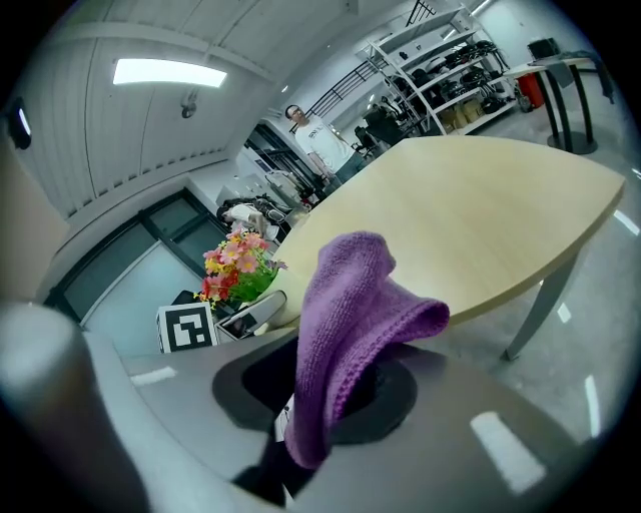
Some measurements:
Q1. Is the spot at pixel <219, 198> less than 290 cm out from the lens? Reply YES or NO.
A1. YES.

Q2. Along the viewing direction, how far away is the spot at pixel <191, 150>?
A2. 194.5 cm.

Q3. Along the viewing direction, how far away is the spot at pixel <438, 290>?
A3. 13.6 cm.

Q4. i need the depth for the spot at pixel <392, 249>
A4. 23.7 cm.

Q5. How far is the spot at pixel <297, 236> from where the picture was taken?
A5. 84.5 cm.

